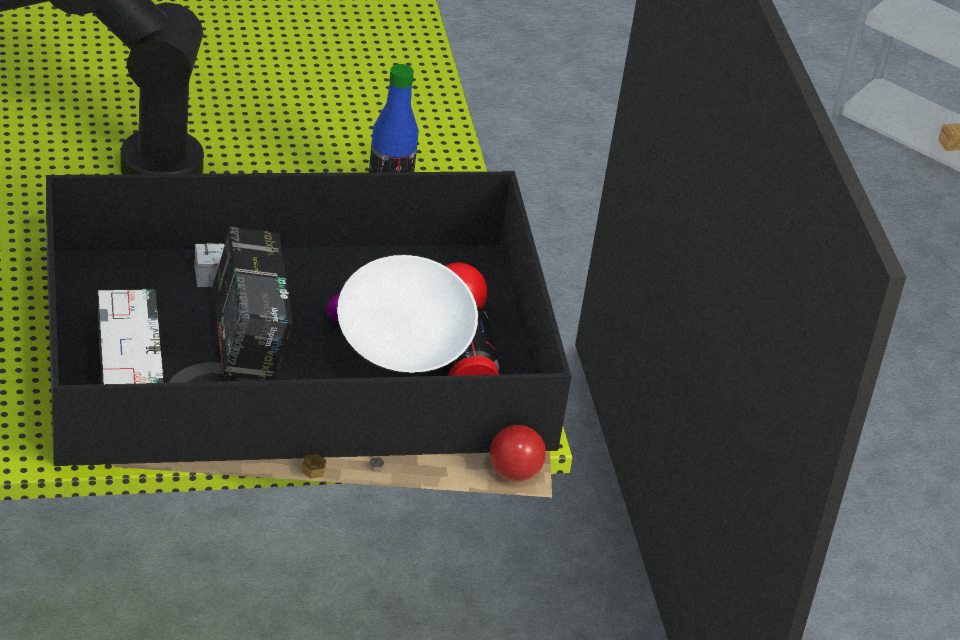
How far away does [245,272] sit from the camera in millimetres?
2873

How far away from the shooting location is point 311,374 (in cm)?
293.2

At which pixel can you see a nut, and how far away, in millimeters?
[314, 462], 2810 millimeters

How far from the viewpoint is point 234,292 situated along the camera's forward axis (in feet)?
9.388

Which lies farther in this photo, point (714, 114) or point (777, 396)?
point (714, 114)

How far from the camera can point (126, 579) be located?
12.115ft

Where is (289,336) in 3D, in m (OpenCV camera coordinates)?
(-0.238, 0.021, 2.981)

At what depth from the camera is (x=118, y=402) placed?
2718 mm

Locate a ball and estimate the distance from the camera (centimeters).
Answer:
(517, 453), 278.6 centimeters

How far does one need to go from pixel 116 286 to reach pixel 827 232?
35.26 inches

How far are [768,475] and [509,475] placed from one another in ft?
1.789

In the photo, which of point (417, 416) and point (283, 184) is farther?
point (283, 184)

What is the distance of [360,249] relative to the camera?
10.265 ft

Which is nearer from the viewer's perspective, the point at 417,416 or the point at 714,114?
the point at 417,416

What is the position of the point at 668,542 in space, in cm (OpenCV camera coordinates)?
(29.2, 34.5, 369.7)

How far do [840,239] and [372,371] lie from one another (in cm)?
59.7

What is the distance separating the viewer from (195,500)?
3839 millimetres

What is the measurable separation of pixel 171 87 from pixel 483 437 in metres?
0.638

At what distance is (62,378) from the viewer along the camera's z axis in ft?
9.440
